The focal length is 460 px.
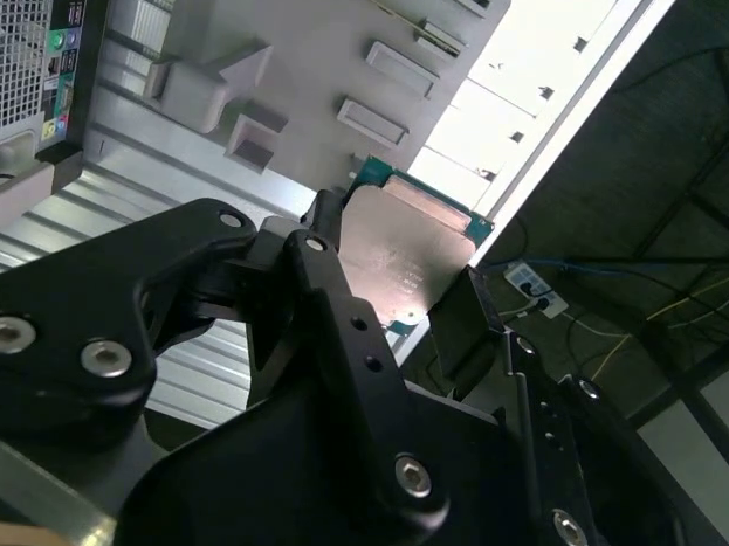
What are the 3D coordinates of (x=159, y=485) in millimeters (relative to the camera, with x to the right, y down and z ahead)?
(-24, 25, 55)

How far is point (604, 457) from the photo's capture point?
0.323 ft

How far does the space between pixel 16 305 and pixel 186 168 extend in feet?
1.26

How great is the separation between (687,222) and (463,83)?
1232mm

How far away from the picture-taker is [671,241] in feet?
4.31

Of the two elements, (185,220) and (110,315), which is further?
(185,220)

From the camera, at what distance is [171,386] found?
56.7 centimetres

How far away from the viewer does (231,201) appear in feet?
1.42

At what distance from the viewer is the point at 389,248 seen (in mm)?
143

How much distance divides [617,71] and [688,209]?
3.754ft

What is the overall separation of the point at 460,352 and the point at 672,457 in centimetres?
190.3

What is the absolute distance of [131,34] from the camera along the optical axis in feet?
1.18

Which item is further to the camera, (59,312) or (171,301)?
(171,301)

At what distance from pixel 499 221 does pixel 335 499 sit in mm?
396

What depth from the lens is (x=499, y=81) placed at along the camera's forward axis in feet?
1.20

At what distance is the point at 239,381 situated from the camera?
0.56 metres

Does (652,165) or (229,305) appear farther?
(652,165)

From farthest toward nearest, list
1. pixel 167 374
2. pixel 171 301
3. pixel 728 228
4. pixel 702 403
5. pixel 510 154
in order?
pixel 728 228 → pixel 702 403 → pixel 167 374 → pixel 510 154 → pixel 171 301

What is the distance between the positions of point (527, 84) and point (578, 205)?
3.361 ft

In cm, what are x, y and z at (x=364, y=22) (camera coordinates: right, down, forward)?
(0.0, -18.6, 34.2)

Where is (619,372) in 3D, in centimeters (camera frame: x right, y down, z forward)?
(89.5, 34.9, 161.0)

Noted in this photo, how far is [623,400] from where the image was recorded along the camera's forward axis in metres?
1.69

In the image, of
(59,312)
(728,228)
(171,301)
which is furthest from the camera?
(728,228)
